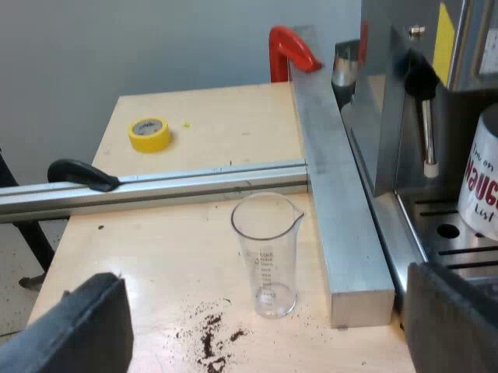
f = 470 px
**Question:** The yellow tape roll at (149, 135) width (mm)?
**Answer:** Roughly 52 millimetres

**Question:** How far away does the yellow tape roll at (149, 135) sit from the point where this was shot (mm)?
**Answer:** Roughly 629 millimetres

